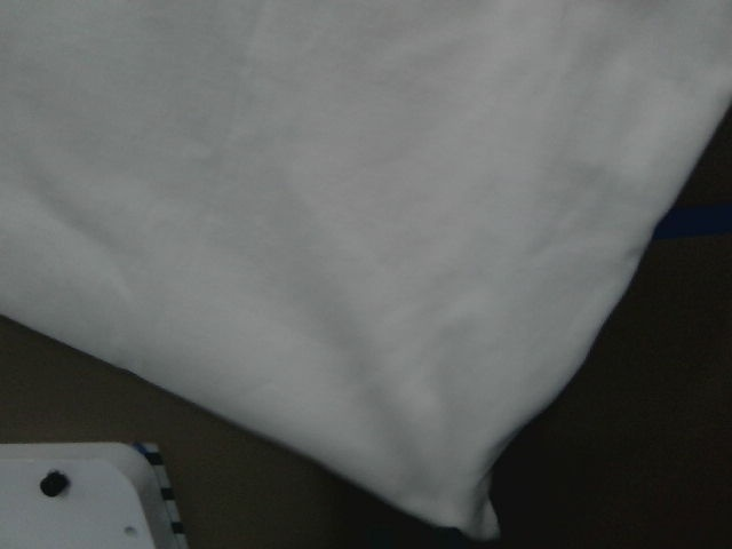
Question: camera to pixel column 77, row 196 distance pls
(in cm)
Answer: 21.1cm

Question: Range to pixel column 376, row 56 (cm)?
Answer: 17.2cm

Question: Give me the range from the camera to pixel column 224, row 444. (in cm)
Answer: 21.3cm

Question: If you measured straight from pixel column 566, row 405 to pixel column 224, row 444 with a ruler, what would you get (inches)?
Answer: 5.2in

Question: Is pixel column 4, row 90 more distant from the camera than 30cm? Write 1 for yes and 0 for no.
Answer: 0

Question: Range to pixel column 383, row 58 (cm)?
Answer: 17.2cm

